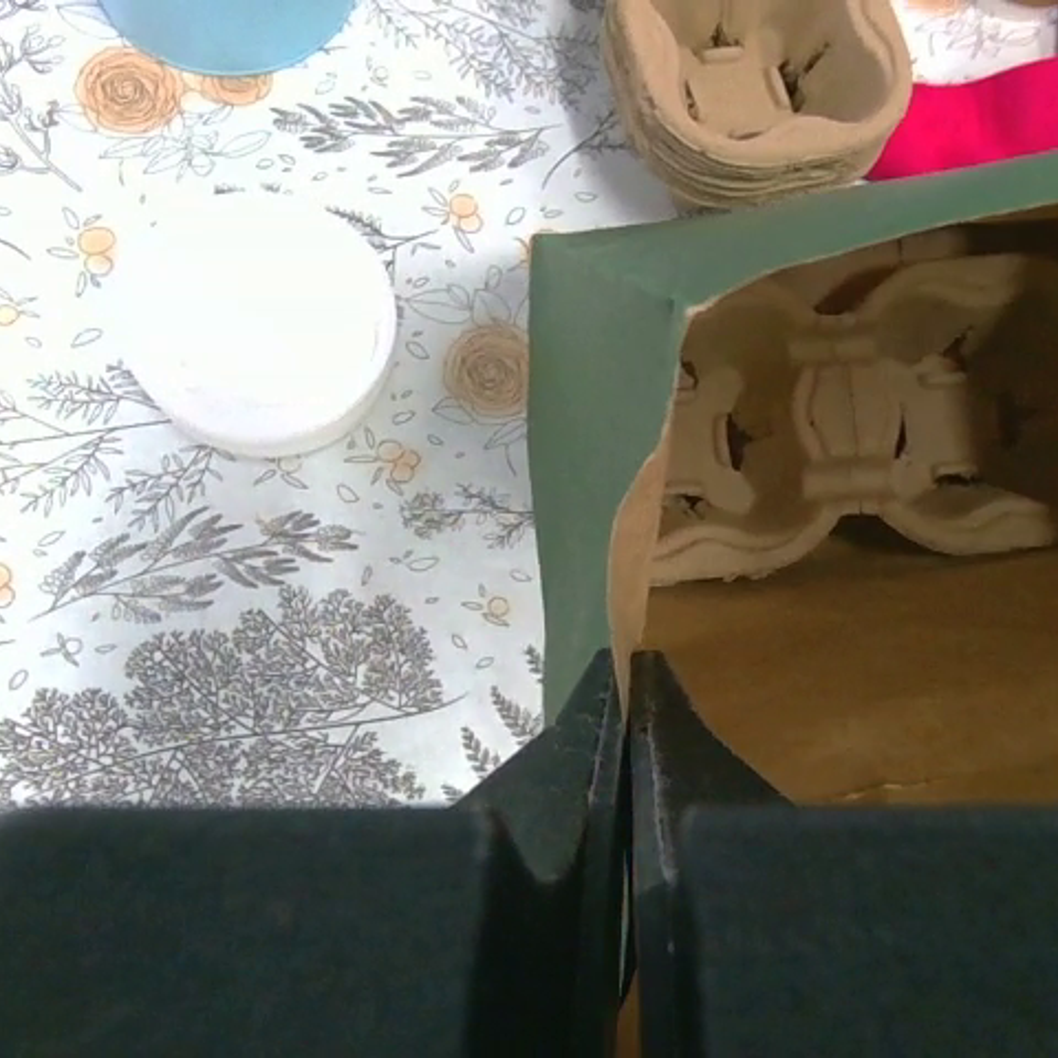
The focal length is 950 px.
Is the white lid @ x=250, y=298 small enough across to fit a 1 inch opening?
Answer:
no
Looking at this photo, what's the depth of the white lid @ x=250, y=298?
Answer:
The white lid @ x=250, y=298 sits about 33.4 centimetres away.
